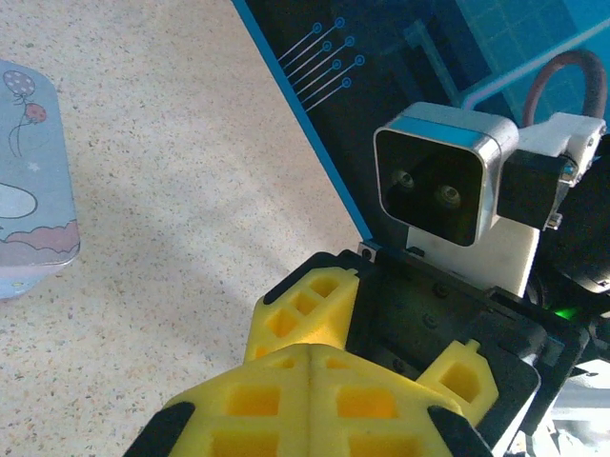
Compute the norm of the vector from the spot at x=262, y=134 to the spot at x=335, y=136. (Unit: centimeters) Format: JSON Answer: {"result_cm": 20.3}
Say the depth of the picture lid at x=29, y=190. (Unit: centimeters) Format: JSON Answer: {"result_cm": 20.1}
Work out how far the spot at x=262, y=134 is from the camera's viewpoint. (Unit: centimeters) Format: JSON Answer: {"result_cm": 55.2}
distance camera the spot at x=459, y=149
(Unit: centimeters) Format: JSON Answer: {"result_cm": 11.4}
